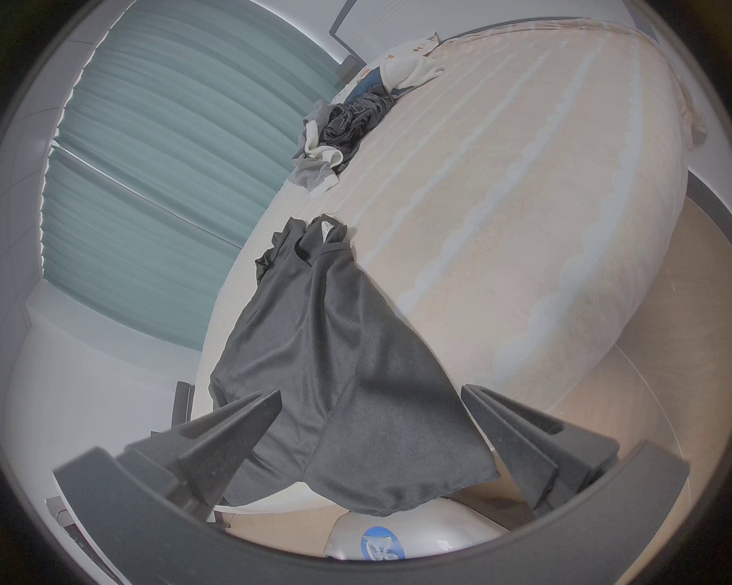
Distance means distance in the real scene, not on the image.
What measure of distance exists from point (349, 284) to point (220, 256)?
188.7cm

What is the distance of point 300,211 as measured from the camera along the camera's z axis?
0.466 meters

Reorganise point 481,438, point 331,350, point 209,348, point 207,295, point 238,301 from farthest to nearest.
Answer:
point 207,295, point 209,348, point 238,301, point 331,350, point 481,438

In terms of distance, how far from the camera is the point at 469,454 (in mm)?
71

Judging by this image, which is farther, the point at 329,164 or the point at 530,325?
the point at 329,164

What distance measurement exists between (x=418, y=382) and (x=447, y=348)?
0.028 meters

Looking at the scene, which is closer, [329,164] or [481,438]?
[481,438]

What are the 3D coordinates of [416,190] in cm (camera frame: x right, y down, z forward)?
(5.3, -10.7, 19.1)

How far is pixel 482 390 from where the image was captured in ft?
0.252

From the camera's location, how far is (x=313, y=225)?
0.298m

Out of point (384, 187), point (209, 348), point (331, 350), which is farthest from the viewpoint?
point (209, 348)

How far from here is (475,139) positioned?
15.8 centimetres

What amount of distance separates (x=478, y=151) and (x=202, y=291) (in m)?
2.310

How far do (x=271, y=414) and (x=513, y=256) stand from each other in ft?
0.519

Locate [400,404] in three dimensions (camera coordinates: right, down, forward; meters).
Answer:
(0.019, 0.062, 0.100)

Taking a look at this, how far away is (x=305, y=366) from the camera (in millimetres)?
186

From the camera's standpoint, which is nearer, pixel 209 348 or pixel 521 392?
pixel 521 392

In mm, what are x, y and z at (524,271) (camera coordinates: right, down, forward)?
(91, -12, 95)

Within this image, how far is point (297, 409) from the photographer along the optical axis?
178 mm

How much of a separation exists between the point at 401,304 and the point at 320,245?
0.179 meters

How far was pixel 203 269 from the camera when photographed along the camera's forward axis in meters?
1.520

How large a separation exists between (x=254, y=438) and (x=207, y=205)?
6.076 ft

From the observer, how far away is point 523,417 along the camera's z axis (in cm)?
5.4
